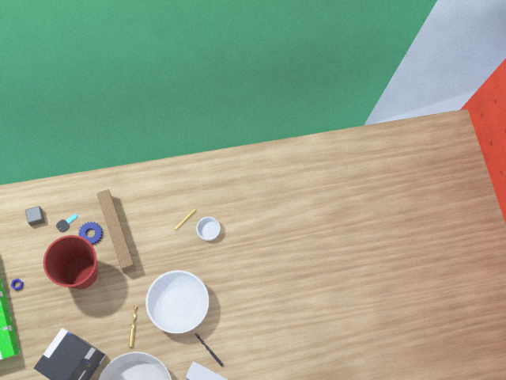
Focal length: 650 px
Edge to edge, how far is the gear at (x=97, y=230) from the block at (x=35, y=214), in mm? 57
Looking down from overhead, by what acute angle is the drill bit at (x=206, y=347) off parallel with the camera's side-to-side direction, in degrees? 48
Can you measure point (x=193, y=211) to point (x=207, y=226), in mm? 35
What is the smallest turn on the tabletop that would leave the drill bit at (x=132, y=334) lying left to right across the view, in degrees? 87
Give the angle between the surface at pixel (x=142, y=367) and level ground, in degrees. 0
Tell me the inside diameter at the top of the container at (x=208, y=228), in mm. 35
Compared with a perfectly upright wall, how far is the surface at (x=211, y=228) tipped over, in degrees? 89
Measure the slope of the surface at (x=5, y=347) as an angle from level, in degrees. 8
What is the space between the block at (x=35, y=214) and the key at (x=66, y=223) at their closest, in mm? 19
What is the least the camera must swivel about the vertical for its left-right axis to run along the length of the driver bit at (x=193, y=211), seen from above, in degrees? 47
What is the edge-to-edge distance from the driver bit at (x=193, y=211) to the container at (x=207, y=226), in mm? 20
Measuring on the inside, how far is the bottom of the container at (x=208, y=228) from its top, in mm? 14
